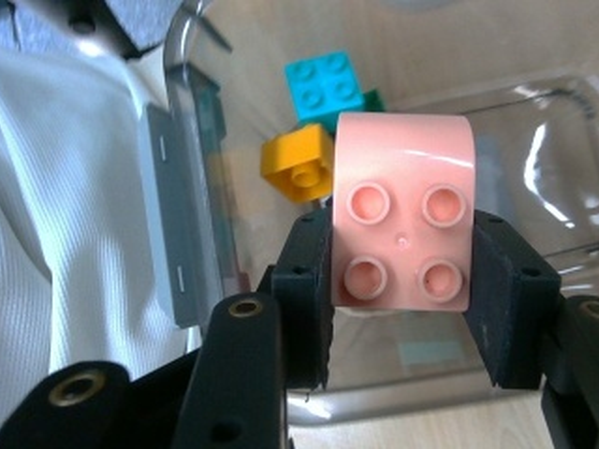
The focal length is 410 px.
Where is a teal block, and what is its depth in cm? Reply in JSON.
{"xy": [324, 85], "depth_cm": 19.2}
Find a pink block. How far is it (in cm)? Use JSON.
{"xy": [405, 225], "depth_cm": 10.2}
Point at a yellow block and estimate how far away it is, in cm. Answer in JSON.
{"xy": [300, 163], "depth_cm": 18.4}
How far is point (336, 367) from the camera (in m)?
0.252
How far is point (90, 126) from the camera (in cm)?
27.8
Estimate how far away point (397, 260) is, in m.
0.103
